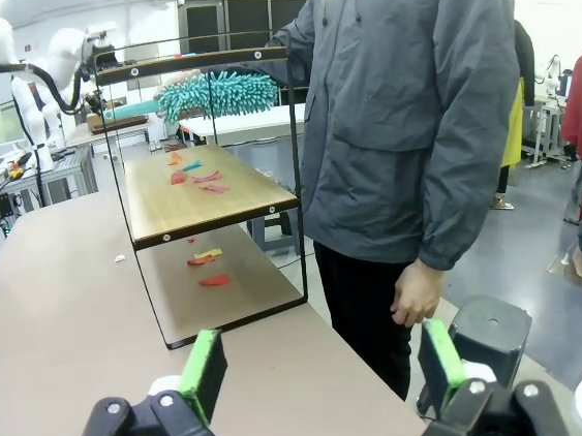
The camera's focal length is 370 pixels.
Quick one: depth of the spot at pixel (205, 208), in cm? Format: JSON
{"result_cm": 45.1}

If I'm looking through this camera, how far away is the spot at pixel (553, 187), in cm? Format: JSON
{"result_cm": 301.5}

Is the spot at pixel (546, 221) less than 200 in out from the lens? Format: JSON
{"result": true}

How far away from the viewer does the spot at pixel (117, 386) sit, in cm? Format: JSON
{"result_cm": 39.0}

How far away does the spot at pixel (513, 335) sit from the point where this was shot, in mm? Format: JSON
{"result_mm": 973}

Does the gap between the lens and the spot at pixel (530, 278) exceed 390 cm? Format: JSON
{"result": false}

